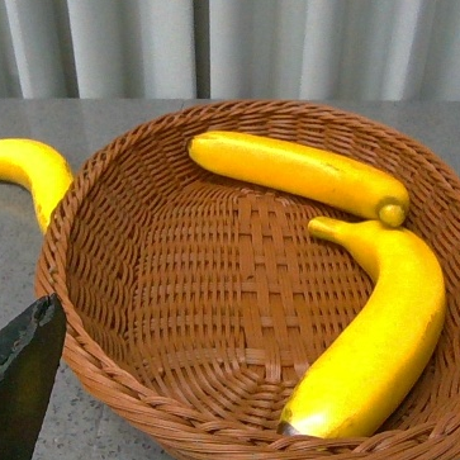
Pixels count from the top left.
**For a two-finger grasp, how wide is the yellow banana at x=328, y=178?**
roughly 37 mm

